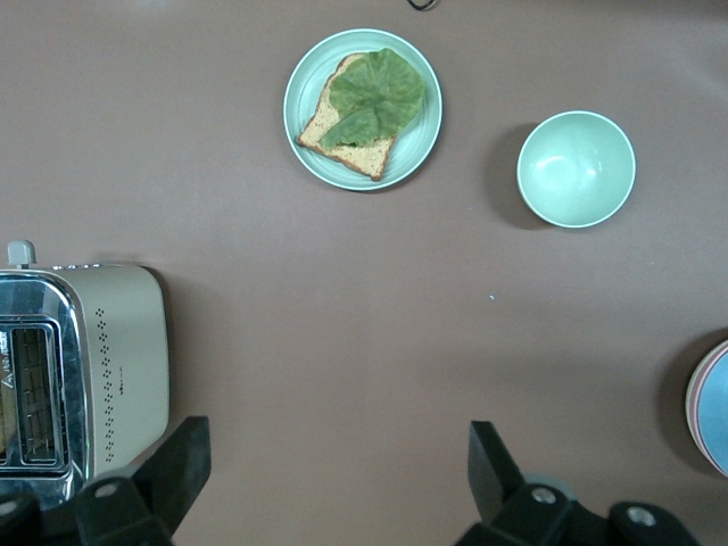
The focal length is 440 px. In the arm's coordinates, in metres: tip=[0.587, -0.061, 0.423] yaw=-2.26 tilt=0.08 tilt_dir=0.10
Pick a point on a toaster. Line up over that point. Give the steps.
Toaster: pixel (84, 363)
Where the gripper would land: (379, 315)
Offset right in the image ≈ -0.288 m
Offset up in the image ≈ -0.026 m
Image right, in the arm's axes = (cos(yaw), sin(yaw)) = (cos(-2.26), sin(-2.26)) = (-0.636, -0.772)
Image up, in the arm's axes = (-sin(yaw), cos(yaw)) = (0.772, -0.636)
Move = offset right × image right + offset up × image up = -0.288 × (-0.636, -0.772) + (-0.026) × (0.772, -0.636) = (0.163, 0.239) m
Goal = tip + move = (0.587, -0.061) + (0.163, 0.239) = (0.750, 0.178) m
Length of the move = √(0.163² + 0.239²) = 0.289 m
Lined up to begin with (within 0.02 m)? 0.289 ≥ 0.02, so no
